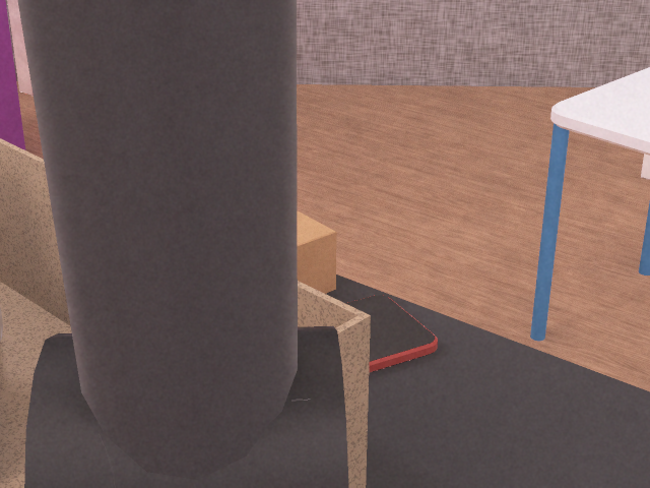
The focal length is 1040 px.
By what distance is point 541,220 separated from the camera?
246.5cm

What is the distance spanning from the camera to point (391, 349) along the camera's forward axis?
67.4 centimetres

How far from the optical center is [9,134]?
271.0 centimetres

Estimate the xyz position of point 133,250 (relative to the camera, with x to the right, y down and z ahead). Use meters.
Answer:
(-0.046, 0.002, 0.251)

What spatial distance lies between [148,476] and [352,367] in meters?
0.212

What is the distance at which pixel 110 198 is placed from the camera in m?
0.244

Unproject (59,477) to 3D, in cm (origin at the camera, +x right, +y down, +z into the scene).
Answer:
(-7.5, 6.6, 29.4)

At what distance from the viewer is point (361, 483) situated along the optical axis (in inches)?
21.12

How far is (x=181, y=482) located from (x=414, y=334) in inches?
16.05

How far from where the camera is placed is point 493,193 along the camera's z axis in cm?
259.9

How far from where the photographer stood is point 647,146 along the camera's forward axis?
1675 mm

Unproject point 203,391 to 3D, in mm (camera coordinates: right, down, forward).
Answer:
(-32, 39, 278)

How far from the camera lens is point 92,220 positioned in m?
0.251

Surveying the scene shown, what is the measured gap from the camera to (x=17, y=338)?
0.694 m
